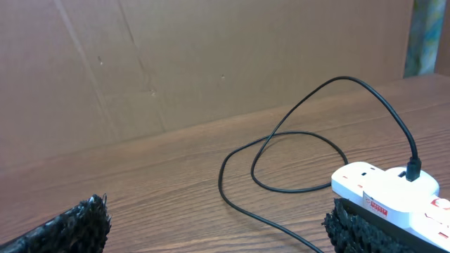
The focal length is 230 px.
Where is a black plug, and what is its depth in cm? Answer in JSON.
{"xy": [415, 164], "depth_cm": 23.6}
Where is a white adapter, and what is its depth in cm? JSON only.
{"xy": [402, 200], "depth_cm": 22.6}
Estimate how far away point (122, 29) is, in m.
0.553
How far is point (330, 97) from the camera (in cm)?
61.4
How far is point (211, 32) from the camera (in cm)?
56.2
